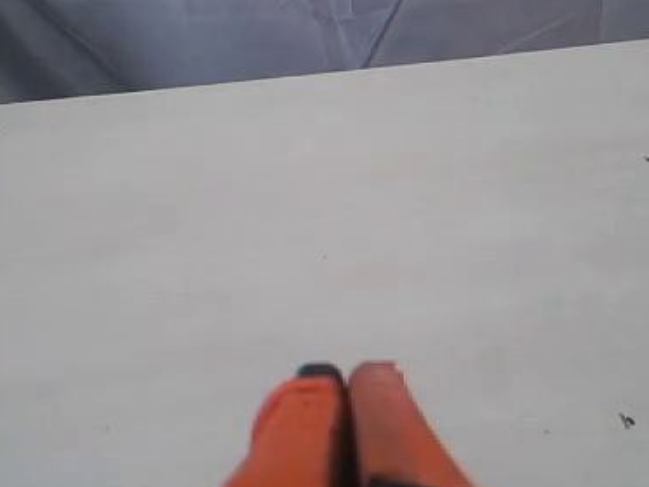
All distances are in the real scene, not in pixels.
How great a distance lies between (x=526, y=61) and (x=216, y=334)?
0.40 metres

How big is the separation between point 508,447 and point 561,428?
0.080 feet

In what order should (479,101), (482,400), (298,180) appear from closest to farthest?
(482,400) < (298,180) < (479,101)

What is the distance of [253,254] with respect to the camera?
48.2 centimetres

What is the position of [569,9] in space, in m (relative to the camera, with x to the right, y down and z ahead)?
(0.233, -0.222, 0.801)

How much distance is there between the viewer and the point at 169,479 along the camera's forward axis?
1.153 ft

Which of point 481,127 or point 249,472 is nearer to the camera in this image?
point 249,472

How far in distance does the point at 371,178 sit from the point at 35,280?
0.21 meters

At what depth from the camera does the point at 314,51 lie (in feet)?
2.65

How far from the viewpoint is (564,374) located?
0.38 m

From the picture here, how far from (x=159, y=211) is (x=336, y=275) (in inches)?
5.31

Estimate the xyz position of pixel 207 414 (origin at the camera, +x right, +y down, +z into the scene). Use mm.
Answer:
(-51, 74, 380)

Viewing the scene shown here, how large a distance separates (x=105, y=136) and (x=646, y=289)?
391 mm

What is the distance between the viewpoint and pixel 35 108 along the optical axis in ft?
2.23

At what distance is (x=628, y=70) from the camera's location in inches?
26.22

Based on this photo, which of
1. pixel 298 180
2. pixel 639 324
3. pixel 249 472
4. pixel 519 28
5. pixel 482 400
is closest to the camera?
pixel 249 472

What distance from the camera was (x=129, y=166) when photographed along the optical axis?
0.58 m

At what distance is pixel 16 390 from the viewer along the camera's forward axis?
1.320 feet

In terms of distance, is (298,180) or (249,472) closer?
(249,472)

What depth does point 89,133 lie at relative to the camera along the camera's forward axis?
0.63m

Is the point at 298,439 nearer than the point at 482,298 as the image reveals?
Yes

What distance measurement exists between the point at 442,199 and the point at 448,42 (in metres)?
0.34

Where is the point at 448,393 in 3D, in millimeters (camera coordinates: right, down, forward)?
(54, 66, 380)
